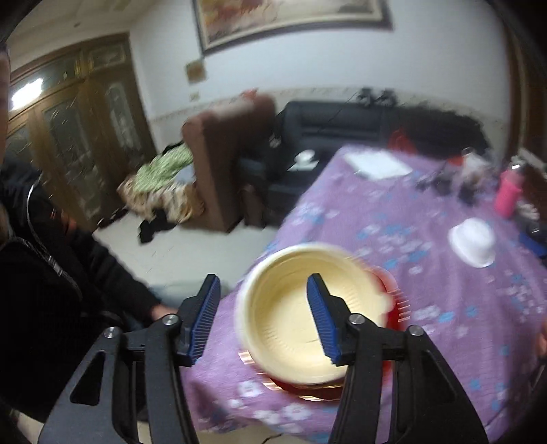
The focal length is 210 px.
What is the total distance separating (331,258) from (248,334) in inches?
4.68

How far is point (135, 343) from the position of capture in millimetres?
63

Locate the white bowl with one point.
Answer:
[474,242]

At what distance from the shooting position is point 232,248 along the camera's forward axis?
58.82 inches

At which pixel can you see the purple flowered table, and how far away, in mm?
[427, 290], 248 mm

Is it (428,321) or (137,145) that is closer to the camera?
(428,321)

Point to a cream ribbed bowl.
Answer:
[283, 324]

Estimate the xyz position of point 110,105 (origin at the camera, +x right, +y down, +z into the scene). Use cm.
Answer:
(-205.8, -161.4, 194.6)

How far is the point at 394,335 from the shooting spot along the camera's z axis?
6.5 cm

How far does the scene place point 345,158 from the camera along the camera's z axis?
65.8cm

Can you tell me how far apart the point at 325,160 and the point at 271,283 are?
1451 millimetres

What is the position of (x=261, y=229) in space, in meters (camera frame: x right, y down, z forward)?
(-0.012, 0.035, 1.612)

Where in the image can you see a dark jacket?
(51,273)

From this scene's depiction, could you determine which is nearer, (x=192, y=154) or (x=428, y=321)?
(x=428, y=321)

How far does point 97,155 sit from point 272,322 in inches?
118.25

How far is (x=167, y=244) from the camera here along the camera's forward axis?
5.427 ft

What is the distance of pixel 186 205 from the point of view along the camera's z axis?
157.2cm

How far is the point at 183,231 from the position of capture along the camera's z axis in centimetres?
175.1

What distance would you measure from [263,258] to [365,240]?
0.192m

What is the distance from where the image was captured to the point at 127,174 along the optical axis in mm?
2507

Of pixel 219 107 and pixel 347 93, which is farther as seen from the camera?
pixel 347 93
